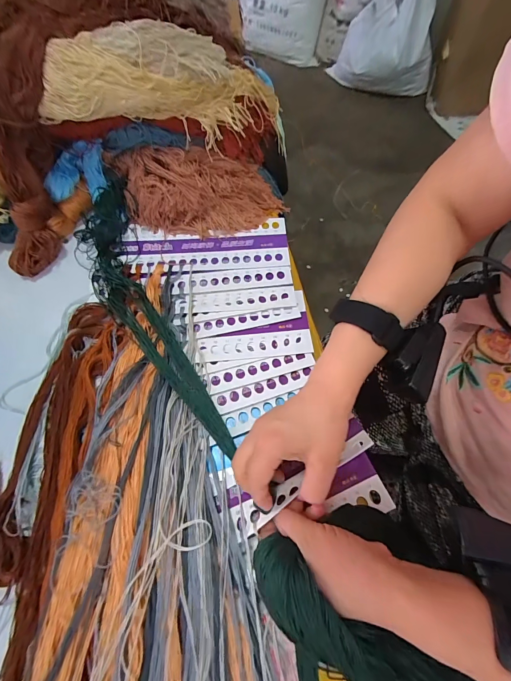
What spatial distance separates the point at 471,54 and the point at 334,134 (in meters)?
0.580

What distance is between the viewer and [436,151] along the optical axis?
4.009 ft

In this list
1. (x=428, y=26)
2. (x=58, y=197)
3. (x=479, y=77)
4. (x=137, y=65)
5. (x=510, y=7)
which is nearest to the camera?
(x=137, y=65)

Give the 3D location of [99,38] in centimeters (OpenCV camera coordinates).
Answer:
(-14.9, -28.9, 31.4)

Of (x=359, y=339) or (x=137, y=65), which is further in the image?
(x=137, y=65)

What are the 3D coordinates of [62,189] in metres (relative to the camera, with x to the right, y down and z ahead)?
(-0.235, -0.184, 0.399)

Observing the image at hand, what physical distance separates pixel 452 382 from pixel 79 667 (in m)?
0.396

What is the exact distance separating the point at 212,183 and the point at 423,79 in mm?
1464

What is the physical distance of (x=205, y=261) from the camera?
1.345 feet

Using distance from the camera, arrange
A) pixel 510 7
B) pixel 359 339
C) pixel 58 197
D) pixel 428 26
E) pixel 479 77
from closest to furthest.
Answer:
pixel 359 339 < pixel 58 197 < pixel 510 7 < pixel 479 77 < pixel 428 26

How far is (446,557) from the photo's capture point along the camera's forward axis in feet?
1.138

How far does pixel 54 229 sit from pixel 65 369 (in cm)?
18.3

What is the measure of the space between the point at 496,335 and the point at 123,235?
1.430 ft

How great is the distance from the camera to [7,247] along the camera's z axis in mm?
415

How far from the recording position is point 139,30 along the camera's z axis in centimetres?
31.9

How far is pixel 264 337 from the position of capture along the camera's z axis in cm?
36.6

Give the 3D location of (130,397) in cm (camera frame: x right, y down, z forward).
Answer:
(-12.1, 5.5, 31.7)

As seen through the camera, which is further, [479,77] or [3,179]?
[479,77]

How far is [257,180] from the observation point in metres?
0.433

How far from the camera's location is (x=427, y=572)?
221 mm

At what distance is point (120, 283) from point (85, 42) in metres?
0.227

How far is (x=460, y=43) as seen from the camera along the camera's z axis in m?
1.248

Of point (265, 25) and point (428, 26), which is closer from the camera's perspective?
point (265, 25)
